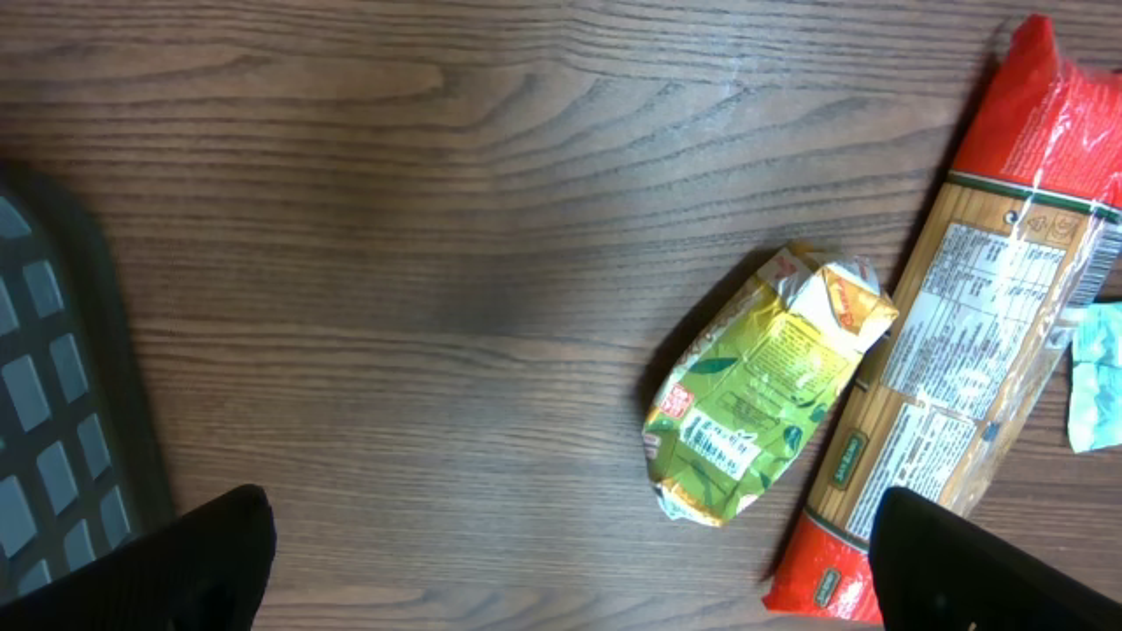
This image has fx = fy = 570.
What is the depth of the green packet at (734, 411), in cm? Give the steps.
Actual span: about 13.8 cm
Opposite edges: (663, 507), (849, 258)
Apparent span = sqrt((849 - 663)^2 + (507 - 258)^2) = 311 px
Distance from the camera = focal length * actual span / apparent span = 570 * 13.8 / 311 = 25.3 cm
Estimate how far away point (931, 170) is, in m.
0.260
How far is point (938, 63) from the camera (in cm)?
24.5
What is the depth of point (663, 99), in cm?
25.0
